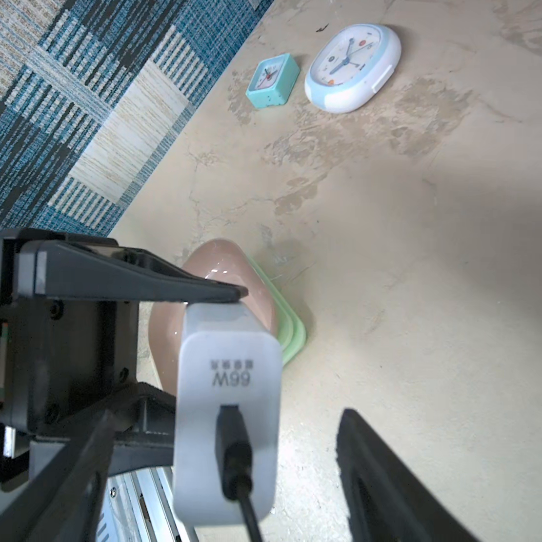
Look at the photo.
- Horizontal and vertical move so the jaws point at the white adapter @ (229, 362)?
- right: 0.0 inches, up: 0.9 inches
